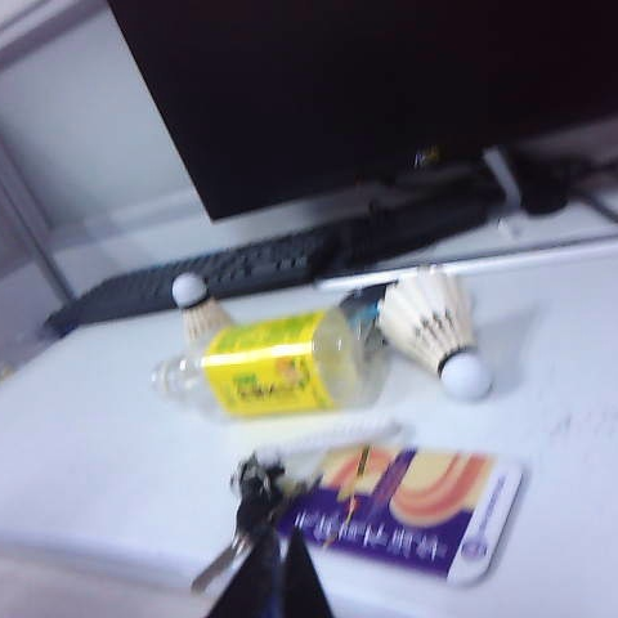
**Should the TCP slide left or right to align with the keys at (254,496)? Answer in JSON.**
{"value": "left"}

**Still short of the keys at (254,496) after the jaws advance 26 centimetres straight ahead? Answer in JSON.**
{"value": false}

